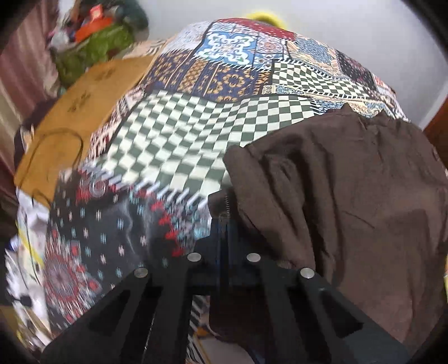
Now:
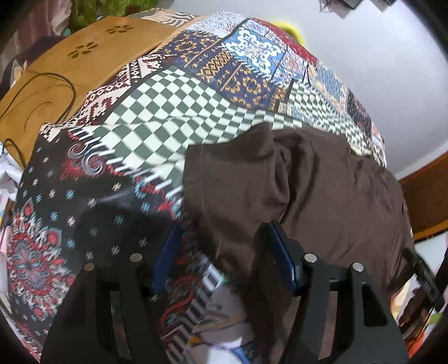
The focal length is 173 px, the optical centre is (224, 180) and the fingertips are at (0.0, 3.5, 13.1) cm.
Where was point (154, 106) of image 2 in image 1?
[145, 129]
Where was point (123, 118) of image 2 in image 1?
[121, 147]
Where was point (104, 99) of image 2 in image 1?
[103, 137]
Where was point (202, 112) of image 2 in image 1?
[190, 120]
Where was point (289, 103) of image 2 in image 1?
[274, 83]
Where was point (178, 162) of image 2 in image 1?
[165, 166]
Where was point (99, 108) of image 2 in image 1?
[101, 145]
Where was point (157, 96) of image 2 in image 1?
[145, 120]
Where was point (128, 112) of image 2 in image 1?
[124, 141]
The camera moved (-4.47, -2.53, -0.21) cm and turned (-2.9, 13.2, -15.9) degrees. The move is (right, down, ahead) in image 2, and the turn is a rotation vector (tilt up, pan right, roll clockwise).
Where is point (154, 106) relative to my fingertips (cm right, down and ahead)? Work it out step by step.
Same point in image 1: (145, 129)
Lens distortion: significant, but it mostly cancels in the depth
Without the rotation = (145, 129) rotated by (2.9, -13.2, 15.9) degrees = (111, 82)
Disparity in x = 111 - 154 = -43 px
Pixels from centre = 111 - 224 = -113 px
Depth = (focal length × move right - pixels from centre × move ahead) / disparity = (173 × (-4.47) - (-113) × (-0.21)) / (-43) = (-773.31 - 23.73) / (-43) = -797.04 / (-43) = 18.5 cm
Right of the camera ≈ -8.7 cm
Down from the camera ≈ -9.1 cm
Offset = (right, down, depth) - fingertips = (-8.7, -9.1, 18.5) - (0.0, 3.5, 13.1) = (-8.7, -12.6, 5.4) cm
Would the fingertips close on that exact spot? no
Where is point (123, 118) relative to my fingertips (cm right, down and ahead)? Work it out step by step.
Same point in image 1: (121, 147)
Lens distortion: significant, but it mostly cancels in the depth
Without the rotation = (121, 147) rotated by (2.9, -13.2, 15.9) degrees = (74, 92)
Disparity in x = 74 - 123 = -49 px
Pixels from centre = 74 - 224 = -150 px
Depth = (focal length × move right - pixels from centre × move ahead) / disparity = (173 × (-4.47) - (-150) × (-0.21)) / (-49) = (-773.31 - 31.5) / (-49) = -804.81 / (-49) = 16.4 cm
Right of the camera ≈ -11.6 cm
Down from the camera ≈ -7.2 cm
Offset = (right, down, depth) - fingertips = (-11.6, -7.2, 16.4) - (0.0, 3.5, 13.1) = (-11.6, -10.7, 3.3) cm
Would the fingertips close on that exact spot? no
